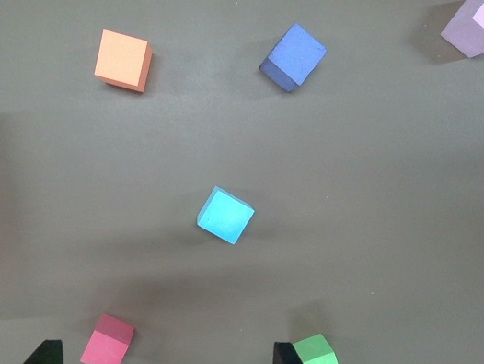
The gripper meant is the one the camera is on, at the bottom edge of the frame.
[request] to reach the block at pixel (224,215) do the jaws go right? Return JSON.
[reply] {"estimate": true}
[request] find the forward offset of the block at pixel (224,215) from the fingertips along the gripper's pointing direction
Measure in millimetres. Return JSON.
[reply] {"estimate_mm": 351}
